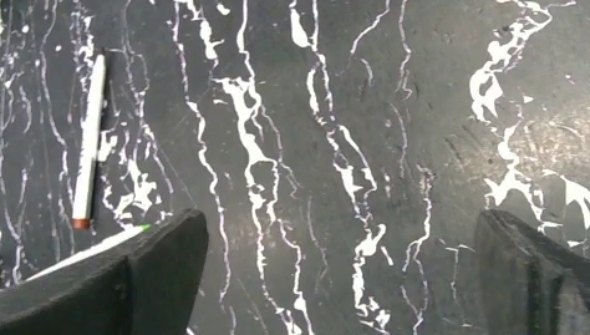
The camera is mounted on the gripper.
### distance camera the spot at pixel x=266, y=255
Roughly 0.338m.

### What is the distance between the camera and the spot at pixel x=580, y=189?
0.244m.

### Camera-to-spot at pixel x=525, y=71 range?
About 0.262m from the camera.

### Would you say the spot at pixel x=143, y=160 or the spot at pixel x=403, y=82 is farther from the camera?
The spot at pixel x=143, y=160, by depth.

